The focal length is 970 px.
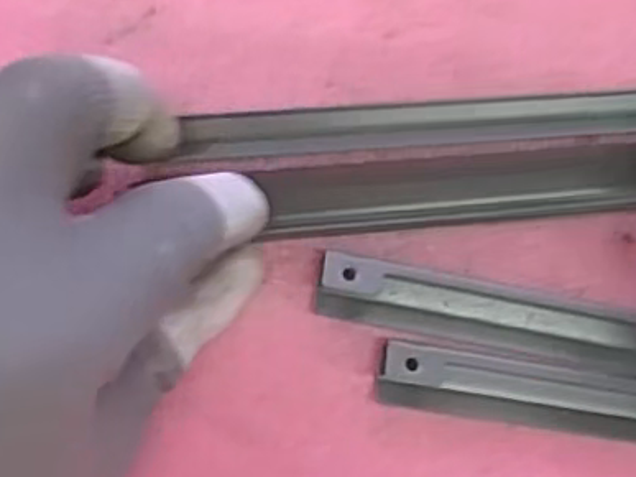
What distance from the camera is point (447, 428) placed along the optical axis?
255 mm

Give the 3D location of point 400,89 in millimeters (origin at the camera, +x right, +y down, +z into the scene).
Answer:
(21, -38, 250)

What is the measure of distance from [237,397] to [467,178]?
0.266 ft

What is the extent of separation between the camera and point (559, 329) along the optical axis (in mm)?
256

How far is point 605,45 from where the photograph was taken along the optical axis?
255 mm

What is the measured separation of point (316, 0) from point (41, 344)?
0.379 feet

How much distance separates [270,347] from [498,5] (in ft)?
0.351

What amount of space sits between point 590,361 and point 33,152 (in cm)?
15.4

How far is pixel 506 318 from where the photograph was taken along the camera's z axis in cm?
25.4

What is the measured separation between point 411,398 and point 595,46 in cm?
10.5

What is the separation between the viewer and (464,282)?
0.251 meters

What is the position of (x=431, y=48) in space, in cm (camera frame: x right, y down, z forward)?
(2.9, -4.9, 25.0)

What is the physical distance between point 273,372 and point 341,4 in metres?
0.095

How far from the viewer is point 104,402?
20.6 cm

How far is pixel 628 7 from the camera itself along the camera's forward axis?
256 mm

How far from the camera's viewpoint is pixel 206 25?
24.3 cm

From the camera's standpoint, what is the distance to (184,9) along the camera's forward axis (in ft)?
0.797

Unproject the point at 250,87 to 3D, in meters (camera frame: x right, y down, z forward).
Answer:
(-0.017, -0.038, 0.245)
